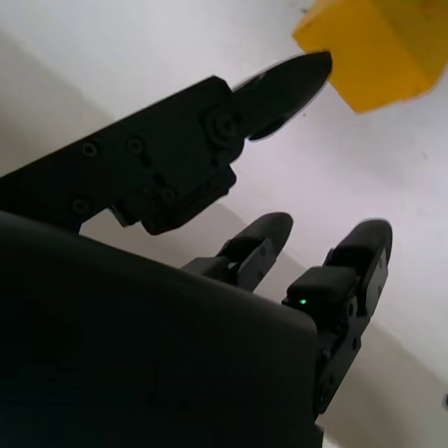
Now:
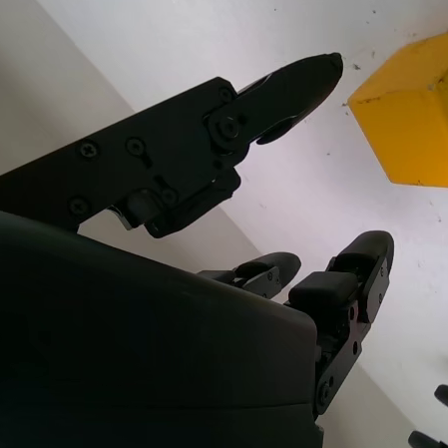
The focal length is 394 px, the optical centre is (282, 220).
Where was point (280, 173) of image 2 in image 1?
[261, 150]
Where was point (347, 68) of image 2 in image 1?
[293, 12]
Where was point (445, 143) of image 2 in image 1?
[393, 47]
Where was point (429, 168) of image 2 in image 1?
[386, 83]
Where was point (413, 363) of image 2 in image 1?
[436, 321]
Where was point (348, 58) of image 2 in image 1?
[291, 1]
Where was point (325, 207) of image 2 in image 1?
[312, 174]
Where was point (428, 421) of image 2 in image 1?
out of view
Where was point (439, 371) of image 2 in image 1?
out of view
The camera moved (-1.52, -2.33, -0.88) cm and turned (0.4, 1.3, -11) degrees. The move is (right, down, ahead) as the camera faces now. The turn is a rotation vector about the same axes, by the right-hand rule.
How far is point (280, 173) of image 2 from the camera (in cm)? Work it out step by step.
In image 1: (261, 150)
Lens distortion: small
Without the rotation = (261, 150) rotated by (-0.4, -1.3, 11) degrees = (266, 149)
Shift in y = 149 - 173 = -24 px
Pixels from centre = 149 - 220 = -71 px
Depth = (focal length * move down - pixels from centre * move ahead) / shift = (394 * (-2.33) - (-71) * (-0.88)) / (-24) = (-918.02 - 62.48) / (-24) = -980.5 / (-24) = 40.9 cm
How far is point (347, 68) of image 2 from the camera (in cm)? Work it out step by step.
In image 1: (293, 12)
Lens distortion: small
Without the rotation = (293, 12) rotated by (-0.4, -1.3, 11) degrees = (323, 21)
Shift in y = 21 - 68 = -47 px
Pixels from centre = 21 - 220 = -199 px
Depth = (focal length * move down - pixels from centre * move ahead) / shift = (394 * (-2.33) - (-199) * (-0.88)) / (-47) = (-918.02 - 175.12) / (-47) = -1093.14 / (-47) = 23.3 cm
